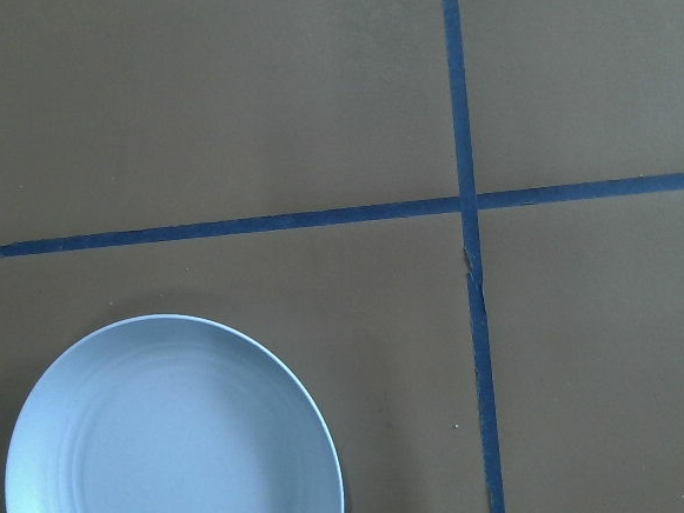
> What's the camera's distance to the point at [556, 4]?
35.1 cm
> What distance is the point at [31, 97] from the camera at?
40.0 cm
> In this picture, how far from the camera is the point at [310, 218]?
36.8 cm
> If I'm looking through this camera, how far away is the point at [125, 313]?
38.6 cm
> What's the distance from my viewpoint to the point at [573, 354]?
34.2 cm
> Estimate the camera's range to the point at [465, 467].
34.9 cm
